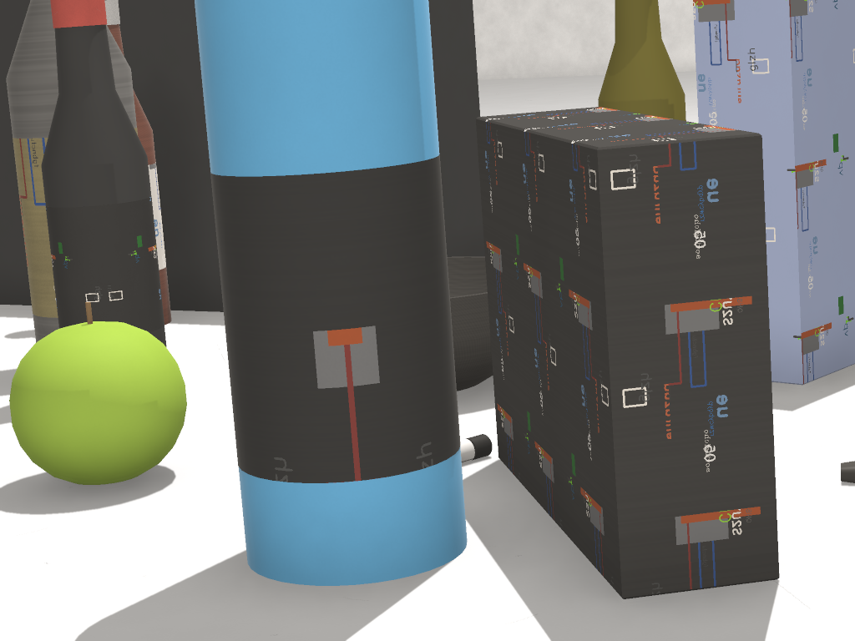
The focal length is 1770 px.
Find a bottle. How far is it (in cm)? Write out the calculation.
Pixel: (98, 185)
Opposite edges: (42, 180), (148, 169)
Size in pixels = sqrt((148 - 42)^2 + (180 - 169)^2) = 107 px
Physical size: about 5.9 cm
Depth = focal length * physical size / size in pixels = 1770 * 5.9 / 107 = 97.6 cm
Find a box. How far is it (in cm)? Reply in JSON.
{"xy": [634, 340], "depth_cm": 61.0}
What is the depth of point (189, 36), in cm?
127.2
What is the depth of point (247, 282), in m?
0.655
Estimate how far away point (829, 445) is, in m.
0.810
